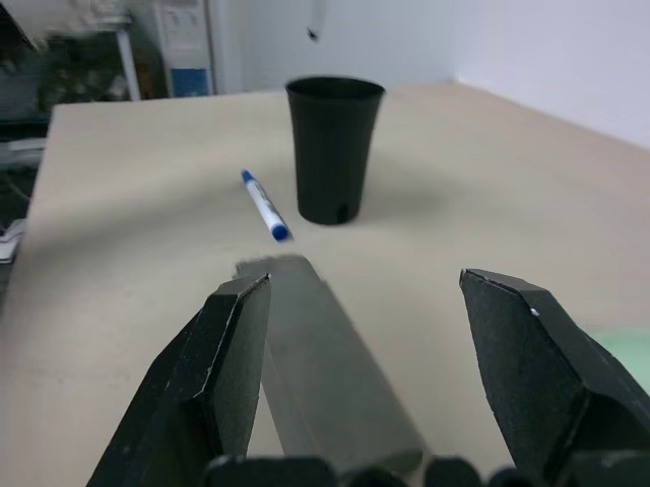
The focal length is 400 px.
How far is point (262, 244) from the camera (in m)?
0.33
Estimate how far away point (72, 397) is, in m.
0.21
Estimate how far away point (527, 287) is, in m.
0.08
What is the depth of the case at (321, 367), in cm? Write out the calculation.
Real size ≈ 5.8 cm
Edges: (267, 400), (363, 343)
Size in the image = sqrt((363 - 267)^2 + (400 - 343)^2) = 112 px
Distance from the camera = focal length * real size / size in the image = 400 * 5.8 / 112 = 20.7 cm
